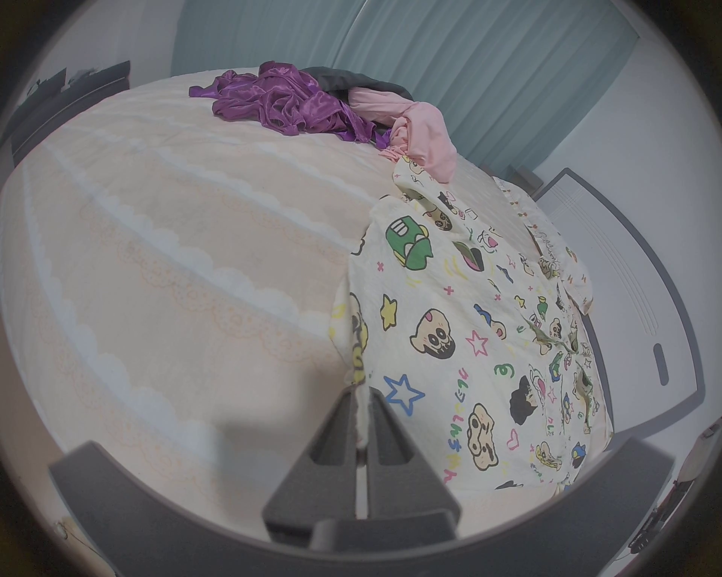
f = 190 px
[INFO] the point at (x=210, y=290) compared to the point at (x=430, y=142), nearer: the point at (x=210, y=290)
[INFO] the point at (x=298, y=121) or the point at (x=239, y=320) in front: the point at (x=239, y=320)
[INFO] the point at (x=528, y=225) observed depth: 60.5 centimetres
